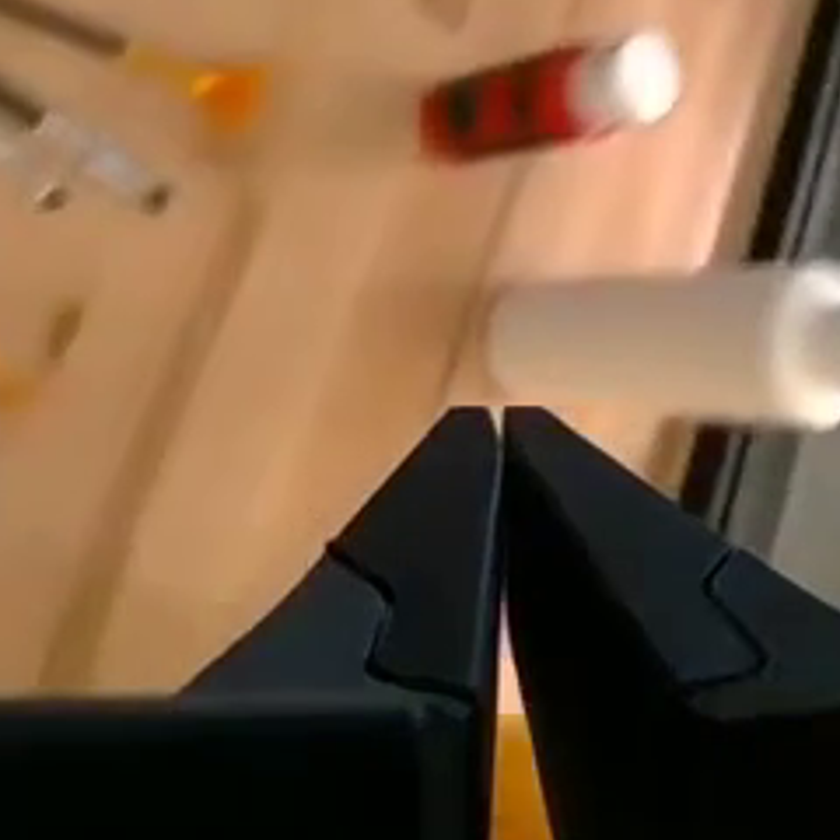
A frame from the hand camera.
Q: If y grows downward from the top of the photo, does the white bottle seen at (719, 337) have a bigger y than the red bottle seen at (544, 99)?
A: yes
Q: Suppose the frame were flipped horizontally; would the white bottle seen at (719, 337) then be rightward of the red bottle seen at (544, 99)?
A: no
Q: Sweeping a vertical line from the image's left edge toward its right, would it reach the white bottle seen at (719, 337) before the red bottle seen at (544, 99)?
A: no
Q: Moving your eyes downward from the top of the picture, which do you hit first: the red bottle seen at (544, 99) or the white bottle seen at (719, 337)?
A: the red bottle
